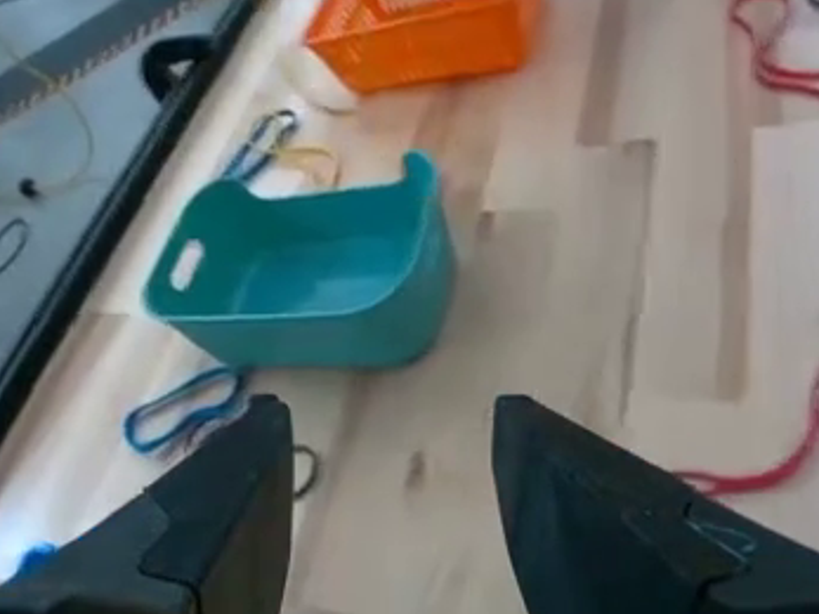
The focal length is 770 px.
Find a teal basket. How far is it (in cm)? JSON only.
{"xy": [300, 282], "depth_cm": 43.9}
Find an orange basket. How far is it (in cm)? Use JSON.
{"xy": [426, 17], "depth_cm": 46.4}
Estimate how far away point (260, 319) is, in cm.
35.1
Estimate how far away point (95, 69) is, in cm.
300.7
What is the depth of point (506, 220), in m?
0.407
